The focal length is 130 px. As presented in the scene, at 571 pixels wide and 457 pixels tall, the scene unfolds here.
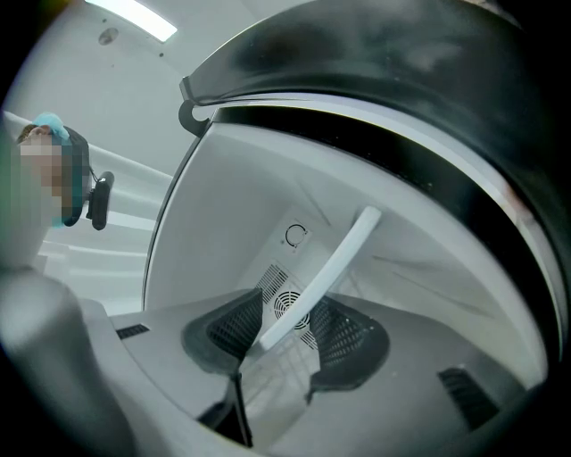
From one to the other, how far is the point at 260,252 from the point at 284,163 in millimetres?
243

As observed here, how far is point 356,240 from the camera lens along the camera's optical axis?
0.06 meters

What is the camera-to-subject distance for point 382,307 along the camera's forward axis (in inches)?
2.51

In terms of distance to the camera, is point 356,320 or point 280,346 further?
point 280,346

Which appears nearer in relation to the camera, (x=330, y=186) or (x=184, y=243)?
(x=330, y=186)

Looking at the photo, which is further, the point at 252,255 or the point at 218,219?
the point at 252,255

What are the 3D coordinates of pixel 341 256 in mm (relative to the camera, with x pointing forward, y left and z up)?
(65, -28, -16)

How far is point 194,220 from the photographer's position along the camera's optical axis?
5.83 inches

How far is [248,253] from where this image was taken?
267 mm

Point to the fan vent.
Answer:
[288, 303]

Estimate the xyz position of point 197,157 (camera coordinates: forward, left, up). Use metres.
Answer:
(0.115, 0.090, 0.070)

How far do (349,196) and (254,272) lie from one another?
28.8cm

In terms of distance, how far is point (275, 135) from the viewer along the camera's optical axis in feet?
0.21

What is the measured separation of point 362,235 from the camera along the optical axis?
62 mm

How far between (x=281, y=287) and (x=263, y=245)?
0.10 m

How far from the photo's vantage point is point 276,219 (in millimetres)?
268

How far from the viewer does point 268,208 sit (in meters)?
0.23

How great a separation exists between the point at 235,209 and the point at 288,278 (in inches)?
6.66
